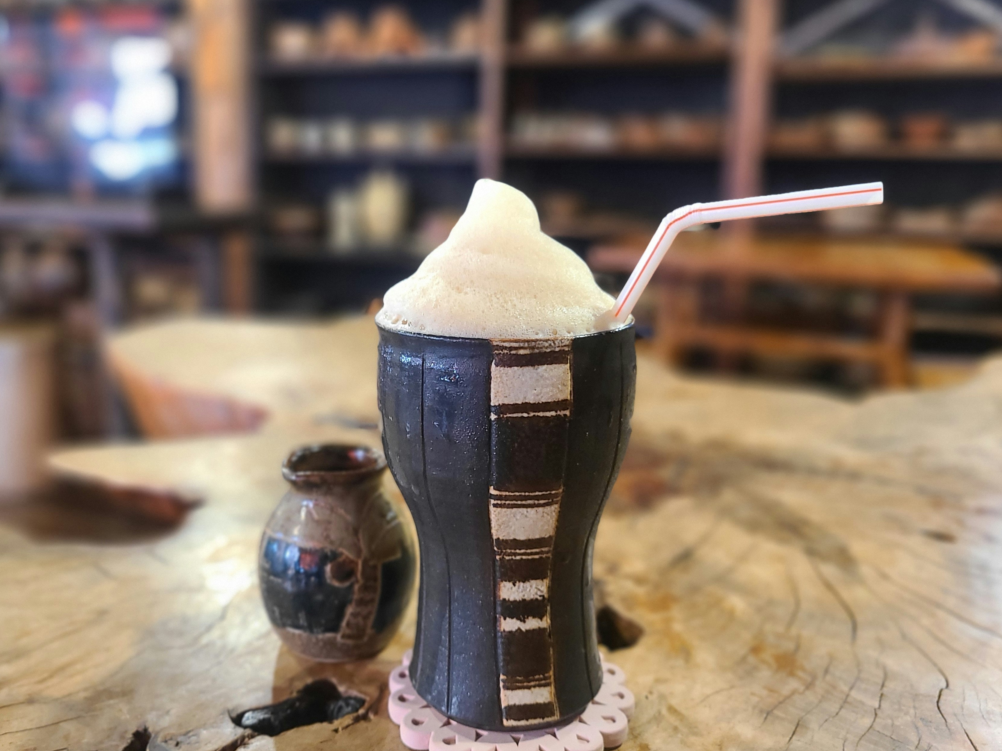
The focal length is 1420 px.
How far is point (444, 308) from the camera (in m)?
0.502
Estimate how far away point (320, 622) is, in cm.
57.4
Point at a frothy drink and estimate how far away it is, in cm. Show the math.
Pixel: (506, 461)
Edges: (501, 185), (510, 728)
Size in pixels = sqrt((510 - 501)^2 + (728 - 185)^2) = 543 px
True size: about 19.7 cm
Depth = focal length * true size / size in pixels = 1420 * 19.7 / 543 = 51.5 cm
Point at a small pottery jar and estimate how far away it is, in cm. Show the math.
Pixel: (334, 556)
Edges: (334, 445), (337, 659)
Size in pixels = sqrt((337 - 334)^2 + (659 - 445)^2) = 214 px
True size: about 8.8 cm
Depth = focal length * true size / size in pixels = 1420 * 8.8 / 214 = 58.4 cm
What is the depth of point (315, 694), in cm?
56.4
